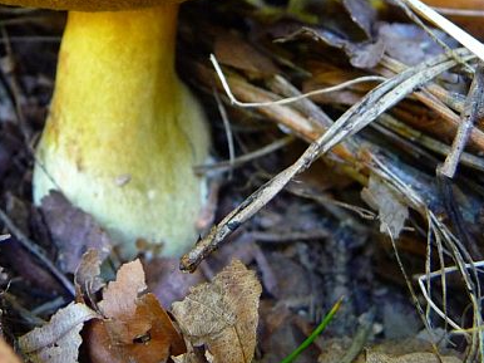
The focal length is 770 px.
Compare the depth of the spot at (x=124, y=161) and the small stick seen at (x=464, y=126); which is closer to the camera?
The small stick seen at (x=464, y=126).
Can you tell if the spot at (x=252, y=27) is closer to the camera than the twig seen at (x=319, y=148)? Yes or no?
No.
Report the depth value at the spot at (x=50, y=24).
19.3 cm.
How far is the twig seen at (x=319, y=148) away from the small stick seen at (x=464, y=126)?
2.7 cm.
